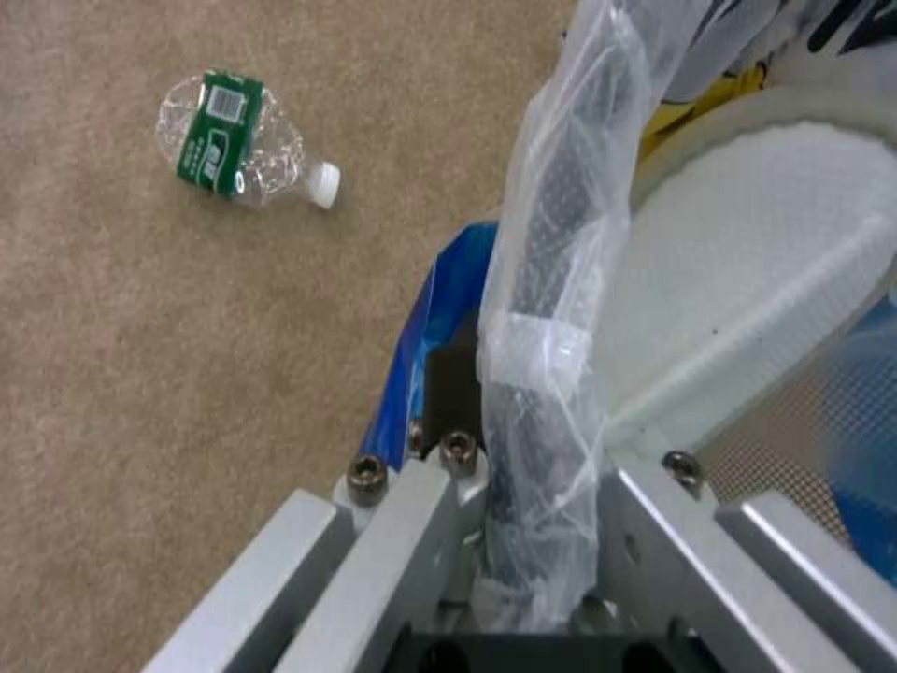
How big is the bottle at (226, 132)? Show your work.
Actual span ~ 16.5 cm
Edge pixels: (161, 105), (339, 180)
Span in pixels = sqrt((339 - 161)**2 + (180 - 105)**2) = 193 px
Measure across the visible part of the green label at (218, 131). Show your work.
Actual span ~ 5.4 cm
Edge pixels: (191, 125), (251, 140)
Span in pixels = sqrt((251 - 191)**2 + (140 - 125)**2) = 62 px
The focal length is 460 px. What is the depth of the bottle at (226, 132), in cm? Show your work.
Depth = focal length * actual span / span in pixels = 460 * 16.5 / 193 = 39.3 cm
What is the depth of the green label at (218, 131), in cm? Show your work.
Depth = focal length * actual span / span in pixels = 460 * 5.4 / 62 = 40.1 cm
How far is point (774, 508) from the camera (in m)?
0.078
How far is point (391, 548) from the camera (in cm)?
7.2
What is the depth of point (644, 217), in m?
0.160
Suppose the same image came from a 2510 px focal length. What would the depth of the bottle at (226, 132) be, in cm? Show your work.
Depth = focal length * actual span / span in pixels = 2510 * 16.5 / 193 = 214.6 cm
